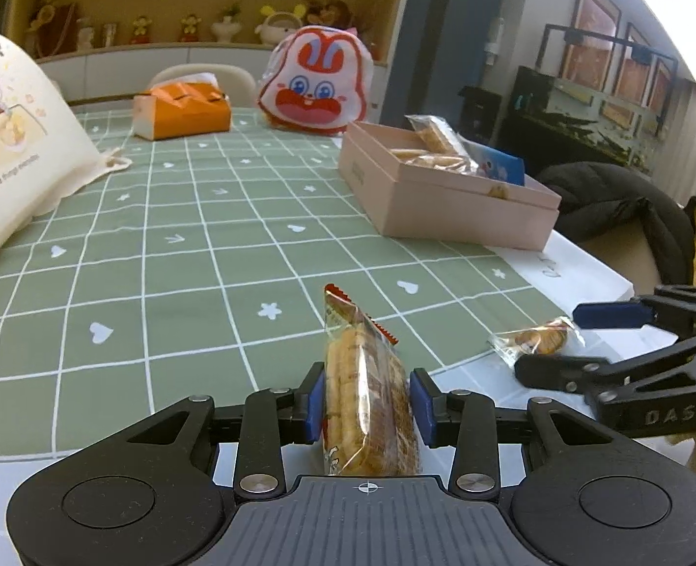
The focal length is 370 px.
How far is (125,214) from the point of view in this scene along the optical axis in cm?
27.2

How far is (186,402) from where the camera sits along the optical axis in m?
0.09

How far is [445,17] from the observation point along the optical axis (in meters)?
2.41

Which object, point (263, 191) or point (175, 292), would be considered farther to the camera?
point (263, 191)

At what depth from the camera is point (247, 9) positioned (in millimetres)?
1221

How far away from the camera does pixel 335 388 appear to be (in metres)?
0.12

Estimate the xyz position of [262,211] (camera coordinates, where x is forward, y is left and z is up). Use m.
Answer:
(0.318, 0.076, 0.063)

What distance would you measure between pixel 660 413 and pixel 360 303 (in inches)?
6.93

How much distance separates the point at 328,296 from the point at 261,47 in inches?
55.06

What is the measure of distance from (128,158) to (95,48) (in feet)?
3.97

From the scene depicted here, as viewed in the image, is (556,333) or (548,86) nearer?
(556,333)

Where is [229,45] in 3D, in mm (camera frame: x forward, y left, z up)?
(1125, 455, 887)

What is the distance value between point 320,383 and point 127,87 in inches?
56.44

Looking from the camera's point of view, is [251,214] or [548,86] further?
[548,86]

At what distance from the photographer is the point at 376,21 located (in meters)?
1.34

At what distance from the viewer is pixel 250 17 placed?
1242 millimetres

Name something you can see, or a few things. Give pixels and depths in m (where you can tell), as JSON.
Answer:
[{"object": "clear-wrapped cracker pack", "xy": [363, 390]}, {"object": "green checked tablecloth", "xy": [193, 238], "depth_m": 0.258}, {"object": "dark coat", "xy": [611, 199], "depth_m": 0.586}]

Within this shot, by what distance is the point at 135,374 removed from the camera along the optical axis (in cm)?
14.9
